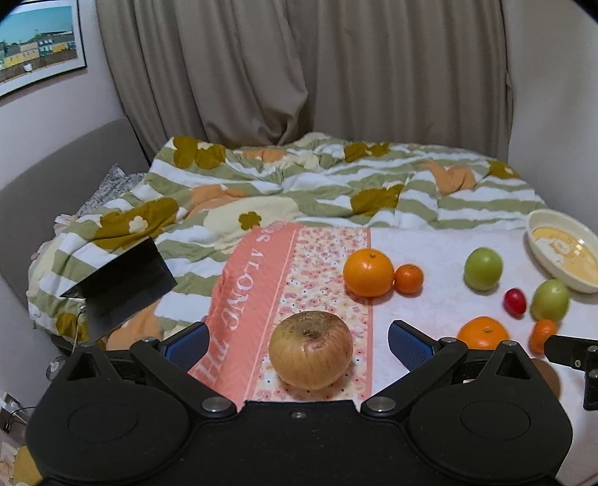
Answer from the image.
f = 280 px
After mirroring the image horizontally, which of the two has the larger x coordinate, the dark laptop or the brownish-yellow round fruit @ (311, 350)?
The dark laptop
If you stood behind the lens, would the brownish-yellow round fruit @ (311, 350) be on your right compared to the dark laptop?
Yes
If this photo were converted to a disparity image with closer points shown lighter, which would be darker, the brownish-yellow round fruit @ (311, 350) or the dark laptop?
The dark laptop
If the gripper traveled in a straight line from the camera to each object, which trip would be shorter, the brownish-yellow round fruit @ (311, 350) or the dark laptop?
The brownish-yellow round fruit
